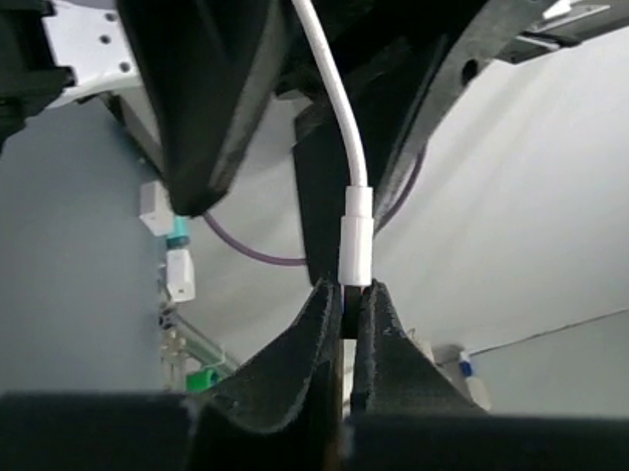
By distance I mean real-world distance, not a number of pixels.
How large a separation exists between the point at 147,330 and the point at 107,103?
0.324 meters

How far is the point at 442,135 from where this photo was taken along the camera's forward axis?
1.197m

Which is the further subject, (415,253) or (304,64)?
(415,253)

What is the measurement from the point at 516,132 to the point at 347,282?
1.191 metres

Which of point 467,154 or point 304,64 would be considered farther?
point 467,154

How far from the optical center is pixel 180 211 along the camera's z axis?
136 millimetres

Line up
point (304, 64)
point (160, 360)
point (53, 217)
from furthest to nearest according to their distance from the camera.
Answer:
1. point (160, 360)
2. point (53, 217)
3. point (304, 64)

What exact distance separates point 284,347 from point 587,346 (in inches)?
91.07

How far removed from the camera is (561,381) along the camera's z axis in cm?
211.8

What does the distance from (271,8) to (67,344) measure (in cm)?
56.4

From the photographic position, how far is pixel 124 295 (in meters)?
0.773

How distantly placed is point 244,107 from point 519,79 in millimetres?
1075

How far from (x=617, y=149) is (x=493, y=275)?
57.0cm

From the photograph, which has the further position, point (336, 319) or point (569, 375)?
point (569, 375)

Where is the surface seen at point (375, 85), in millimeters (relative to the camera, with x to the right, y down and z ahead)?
(19, -47, 187)

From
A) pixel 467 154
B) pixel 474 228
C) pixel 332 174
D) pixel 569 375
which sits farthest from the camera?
pixel 569 375

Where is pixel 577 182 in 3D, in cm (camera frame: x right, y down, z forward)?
(64.6, -13.1, 142.9)

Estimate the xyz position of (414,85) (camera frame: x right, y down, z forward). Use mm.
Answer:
(29, -44, 175)

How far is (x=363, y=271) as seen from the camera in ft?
0.450

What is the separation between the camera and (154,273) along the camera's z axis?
872mm

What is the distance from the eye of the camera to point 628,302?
2.190 metres

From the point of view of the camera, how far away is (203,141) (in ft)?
0.451

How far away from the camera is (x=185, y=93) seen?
148 mm
